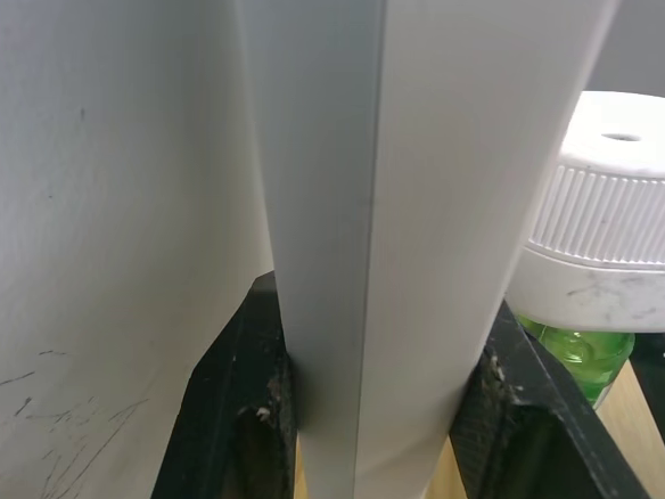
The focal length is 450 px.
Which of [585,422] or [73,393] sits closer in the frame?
[585,422]

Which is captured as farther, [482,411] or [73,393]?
[73,393]

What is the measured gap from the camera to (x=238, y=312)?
0.240 ft

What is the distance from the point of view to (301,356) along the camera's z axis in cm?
6.5

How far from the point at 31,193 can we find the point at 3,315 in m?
0.022

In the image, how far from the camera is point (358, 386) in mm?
64

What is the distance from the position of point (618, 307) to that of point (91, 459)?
0.424 feet

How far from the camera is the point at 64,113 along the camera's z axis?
0.081 m

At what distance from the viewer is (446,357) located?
0.202ft

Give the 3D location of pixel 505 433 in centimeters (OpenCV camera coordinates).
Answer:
(2.3, 2.4, 5.9)

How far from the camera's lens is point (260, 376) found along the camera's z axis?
60 millimetres

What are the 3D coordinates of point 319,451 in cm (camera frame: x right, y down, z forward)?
(-0.2, 3.5, 7.8)

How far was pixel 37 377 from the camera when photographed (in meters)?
0.089

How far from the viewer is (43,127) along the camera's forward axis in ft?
0.255

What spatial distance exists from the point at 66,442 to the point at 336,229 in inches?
3.63

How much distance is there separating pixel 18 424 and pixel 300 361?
6.3 cm

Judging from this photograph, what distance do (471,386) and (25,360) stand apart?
0.082 m

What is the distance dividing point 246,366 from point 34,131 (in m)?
0.055

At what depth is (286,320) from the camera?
0.206 ft

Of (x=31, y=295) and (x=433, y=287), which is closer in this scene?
(x=433, y=287)

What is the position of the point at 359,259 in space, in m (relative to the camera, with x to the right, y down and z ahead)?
(0.003, 0.001, 0.052)
